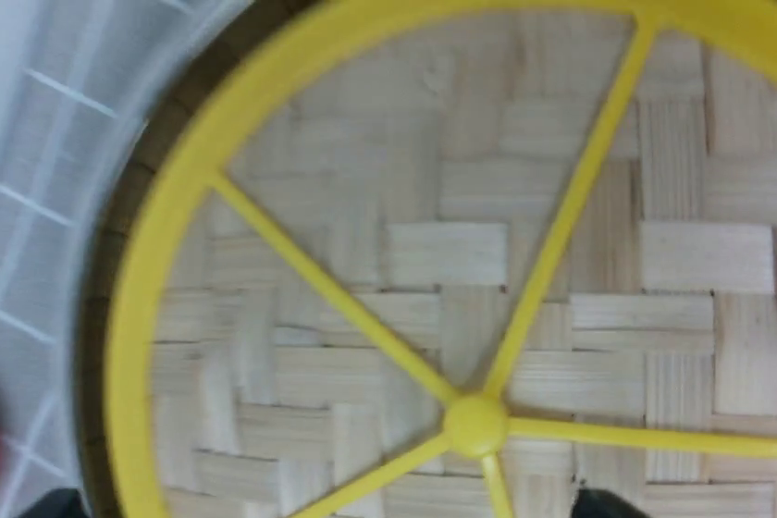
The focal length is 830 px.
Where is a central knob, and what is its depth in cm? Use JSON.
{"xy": [474, 424], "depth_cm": 19.6}
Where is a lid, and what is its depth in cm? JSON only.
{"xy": [684, 259], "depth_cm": 18.7}
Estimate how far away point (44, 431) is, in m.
0.34
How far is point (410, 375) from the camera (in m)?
0.21
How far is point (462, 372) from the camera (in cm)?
20.2
